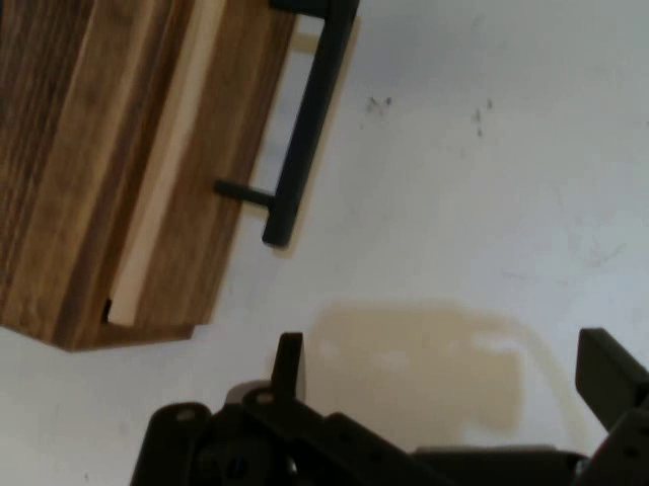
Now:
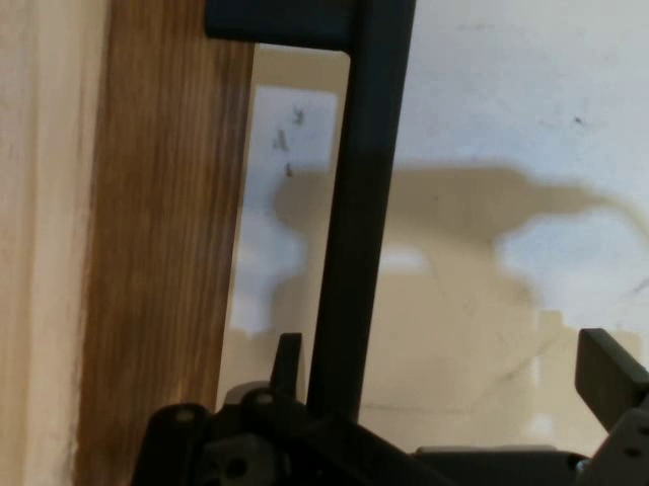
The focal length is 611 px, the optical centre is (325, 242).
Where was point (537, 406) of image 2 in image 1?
[611, 277]
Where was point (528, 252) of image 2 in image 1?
[616, 190]
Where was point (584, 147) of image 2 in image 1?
out of view
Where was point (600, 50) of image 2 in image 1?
out of view
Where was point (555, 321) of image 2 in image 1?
[627, 230]
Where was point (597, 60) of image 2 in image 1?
out of view
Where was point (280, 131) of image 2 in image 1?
[480, 111]
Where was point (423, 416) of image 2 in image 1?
[541, 276]
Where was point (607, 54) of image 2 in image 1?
out of view
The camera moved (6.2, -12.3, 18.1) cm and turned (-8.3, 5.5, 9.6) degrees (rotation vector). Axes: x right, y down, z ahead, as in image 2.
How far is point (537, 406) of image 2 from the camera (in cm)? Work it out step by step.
Match in image 1: (611, 277)
Lens distortion: small
Without the rotation = (611, 277) rotated by (8.3, -5.5, -9.6) degrees = (539, 147)
Disparity in y = 147 − 406 = -259 px
Pixels from centre = 147 − 242 = -95 px
Depth = (focal length × move down − pixels from centre × move ahead) ÷ disparity = (611 × (-12.3) − (-95) × 18.1) ÷ (-259) = (-7515.3 − (-1719.5)) ÷ (-259) = -5795.8 ÷ (-259) = 22.4 cm
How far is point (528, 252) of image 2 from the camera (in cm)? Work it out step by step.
Match in image 1: (616, 190)
Lens distortion: small
Without the rotation = (616, 190) rotated by (8.3, -5.5, -9.6) degrees = (534, 60)
Disparity in y = 60 − 252 = -192 px
Pixels from centre = 60 − 242 = -182 px
Depth = (focal length × move down − pixels from centre × move ahead) ÷ disparity = (611 × (-12.3) − (-182) × 18.1) ÷ (-192) = (-7515.3 − (-3294.2)) ÷ (-192) = -4221.1 ÷ (-192) = 22.0 cm
